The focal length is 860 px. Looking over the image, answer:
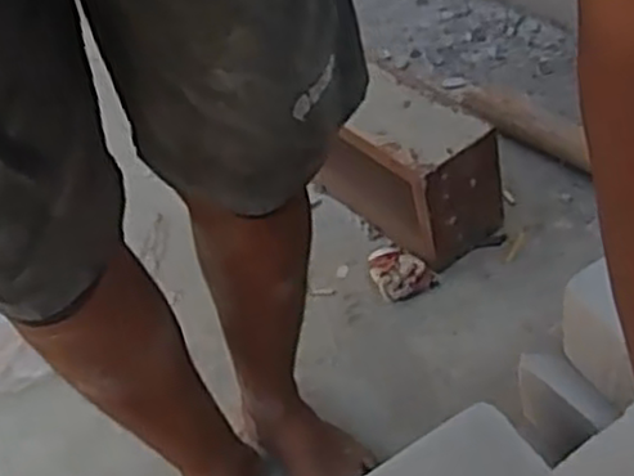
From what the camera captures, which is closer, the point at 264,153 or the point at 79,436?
the point at 264,153

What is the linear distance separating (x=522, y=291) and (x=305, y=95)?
60.4 centimetres

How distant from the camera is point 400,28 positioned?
1754mm

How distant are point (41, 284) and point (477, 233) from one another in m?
0.727

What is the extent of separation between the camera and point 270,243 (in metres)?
0.850

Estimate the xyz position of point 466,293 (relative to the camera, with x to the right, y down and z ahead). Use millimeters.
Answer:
(214, 79, 1209)

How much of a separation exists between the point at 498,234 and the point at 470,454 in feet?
2.256

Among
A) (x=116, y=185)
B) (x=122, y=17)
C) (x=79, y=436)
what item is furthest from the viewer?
(x=79, y=436)

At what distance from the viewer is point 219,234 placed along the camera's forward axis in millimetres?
841

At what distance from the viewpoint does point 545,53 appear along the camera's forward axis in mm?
1596

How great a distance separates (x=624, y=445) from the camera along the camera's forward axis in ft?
1.523

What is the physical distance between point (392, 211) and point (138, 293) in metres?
0.554

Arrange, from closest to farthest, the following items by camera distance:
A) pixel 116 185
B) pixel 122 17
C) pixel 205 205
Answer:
pixel 122 17 < pixel 116 185 < pixel 205 205

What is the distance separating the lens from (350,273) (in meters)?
1.290

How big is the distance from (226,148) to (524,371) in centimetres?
32.7

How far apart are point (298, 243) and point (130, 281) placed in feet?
0.526

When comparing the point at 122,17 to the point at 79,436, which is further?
the point at 79,436

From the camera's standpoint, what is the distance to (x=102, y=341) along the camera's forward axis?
0.785 metres

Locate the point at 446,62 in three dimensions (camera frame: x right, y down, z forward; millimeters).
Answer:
(250, -329, 1638)

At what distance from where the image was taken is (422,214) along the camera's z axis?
116.8cm

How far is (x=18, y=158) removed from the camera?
1.955 feet

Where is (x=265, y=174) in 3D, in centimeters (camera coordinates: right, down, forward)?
(-3.4, -4.7, 68.7)

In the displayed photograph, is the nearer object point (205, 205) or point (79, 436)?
point (205, 205)
